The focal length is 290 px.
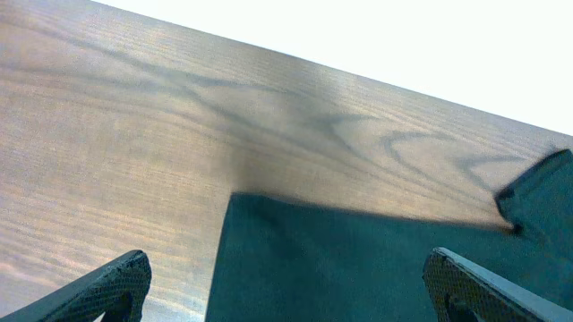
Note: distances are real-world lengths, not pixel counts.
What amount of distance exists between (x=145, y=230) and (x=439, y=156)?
0.378 meters

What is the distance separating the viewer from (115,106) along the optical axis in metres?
0.355

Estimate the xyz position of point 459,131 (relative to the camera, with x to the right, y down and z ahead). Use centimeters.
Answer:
(24.6, -4.3, 41.5)

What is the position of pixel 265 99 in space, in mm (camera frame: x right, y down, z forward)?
(-31, -83, 389)

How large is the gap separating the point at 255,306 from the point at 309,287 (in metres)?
0.060

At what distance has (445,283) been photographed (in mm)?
83

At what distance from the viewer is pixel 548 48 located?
32.0cm

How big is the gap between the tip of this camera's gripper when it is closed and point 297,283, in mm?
238

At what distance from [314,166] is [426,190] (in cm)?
15.0

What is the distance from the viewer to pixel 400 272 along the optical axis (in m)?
0.332

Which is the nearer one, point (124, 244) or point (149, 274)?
point (149, 274)

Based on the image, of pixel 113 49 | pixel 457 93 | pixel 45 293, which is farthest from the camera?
pixel 457 93

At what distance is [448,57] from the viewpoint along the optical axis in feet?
1.182

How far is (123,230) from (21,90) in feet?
0.719

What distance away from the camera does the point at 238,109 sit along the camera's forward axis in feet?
1.241

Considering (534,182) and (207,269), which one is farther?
(534,182)

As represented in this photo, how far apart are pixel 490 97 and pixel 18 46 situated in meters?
0.633

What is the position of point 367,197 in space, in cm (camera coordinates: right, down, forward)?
(9.7, 4.4, 36.0)

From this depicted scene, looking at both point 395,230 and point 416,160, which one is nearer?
point 395,230

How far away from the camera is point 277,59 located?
41.5cm

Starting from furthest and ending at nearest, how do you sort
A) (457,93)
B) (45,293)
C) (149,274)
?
(457,93)
(45,293)
(149,274)

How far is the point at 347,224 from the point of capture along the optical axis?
0.344m

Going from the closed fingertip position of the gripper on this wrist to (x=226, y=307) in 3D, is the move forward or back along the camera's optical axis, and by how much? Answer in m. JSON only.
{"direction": "forward", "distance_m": 0.199}

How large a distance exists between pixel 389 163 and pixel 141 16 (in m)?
0.400

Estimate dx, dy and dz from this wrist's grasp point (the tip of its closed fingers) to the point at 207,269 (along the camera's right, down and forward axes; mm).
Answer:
(-85, 80, 210)

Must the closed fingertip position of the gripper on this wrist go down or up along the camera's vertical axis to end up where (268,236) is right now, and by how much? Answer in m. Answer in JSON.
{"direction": "down", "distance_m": 0.050}

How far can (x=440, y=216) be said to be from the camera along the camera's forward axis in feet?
1.196
